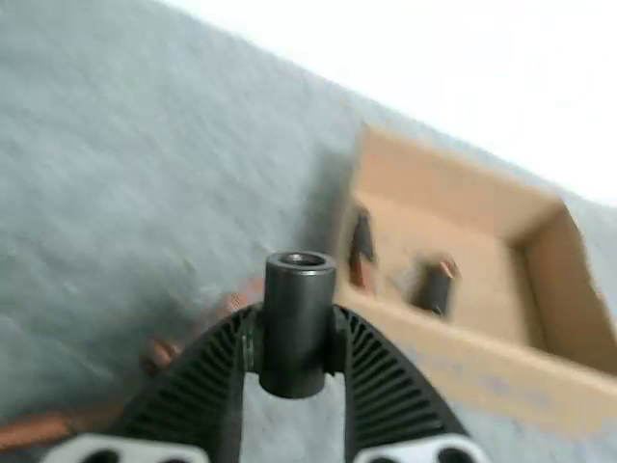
**Question:** The black sleeve at pixel (298, 318) width?
a) 0.02m b) 0.04m
**Answer:** a

**Question:** Actual length of the black sleeve at pixel (298, 318), please.
a) 0.02m b) 0.04m c) 0.01m
**Answer:** b

